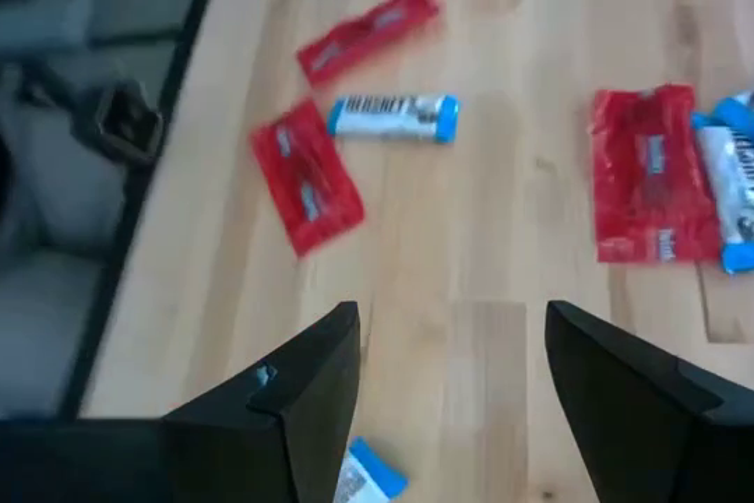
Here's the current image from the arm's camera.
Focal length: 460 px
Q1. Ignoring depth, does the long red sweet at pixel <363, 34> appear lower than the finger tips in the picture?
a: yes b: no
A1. b: no

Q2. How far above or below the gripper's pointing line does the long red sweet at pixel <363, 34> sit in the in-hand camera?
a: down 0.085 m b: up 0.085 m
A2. b: up 0.085 m

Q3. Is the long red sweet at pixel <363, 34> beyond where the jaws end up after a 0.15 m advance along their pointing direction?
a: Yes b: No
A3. a: Yes

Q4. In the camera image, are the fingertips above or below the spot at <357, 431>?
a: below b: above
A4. b: above

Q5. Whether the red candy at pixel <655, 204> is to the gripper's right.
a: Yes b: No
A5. a: Yes

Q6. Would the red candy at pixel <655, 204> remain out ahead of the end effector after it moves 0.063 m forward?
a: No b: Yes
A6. b: Yes

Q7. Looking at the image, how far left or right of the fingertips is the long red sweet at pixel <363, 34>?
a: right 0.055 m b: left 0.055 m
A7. b: left 0.055 m

